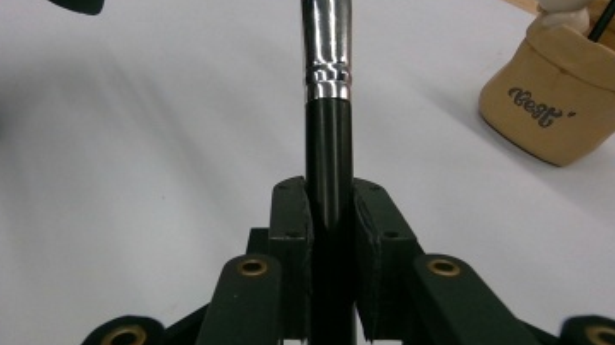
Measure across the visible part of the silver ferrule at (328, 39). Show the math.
Actual size ≈ 1.0 cm
Edge pixels: (304, 41), (351, 39)
Size in pixels = √((351 - 304)² + (41 - 39)²) = 47 px
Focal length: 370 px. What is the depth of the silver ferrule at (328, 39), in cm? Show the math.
Distance from the camera = focal length × actual size / size in pixels = 370 × 1.0 / 47 = 7.9 cm
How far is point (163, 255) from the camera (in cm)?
18.4
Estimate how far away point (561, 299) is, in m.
0.180
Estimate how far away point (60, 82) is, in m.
0.266
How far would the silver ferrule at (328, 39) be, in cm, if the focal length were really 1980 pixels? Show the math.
Distance from the camera = focal length × actual size / size in pixels = 1980 × 1.0 / 47 = 42.1 cm
